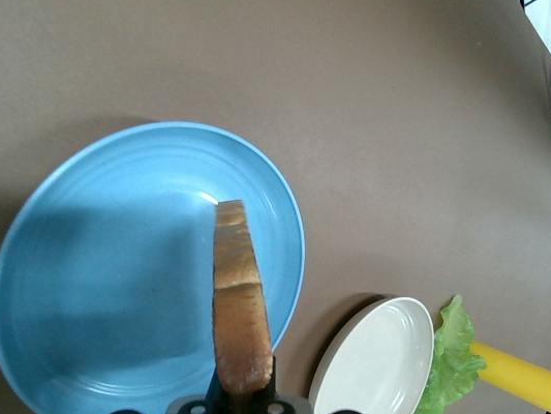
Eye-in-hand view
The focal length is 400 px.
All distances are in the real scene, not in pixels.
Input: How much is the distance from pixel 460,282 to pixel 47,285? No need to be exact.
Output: Close to 52 cm.
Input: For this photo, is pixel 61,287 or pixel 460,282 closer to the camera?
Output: The closer one is pixel 61,287.
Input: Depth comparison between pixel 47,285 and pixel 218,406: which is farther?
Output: Pixel 47,285 is more distant.
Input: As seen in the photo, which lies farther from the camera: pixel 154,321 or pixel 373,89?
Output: The more distant is pixel 373,89.
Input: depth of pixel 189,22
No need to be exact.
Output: 25 cm or so.
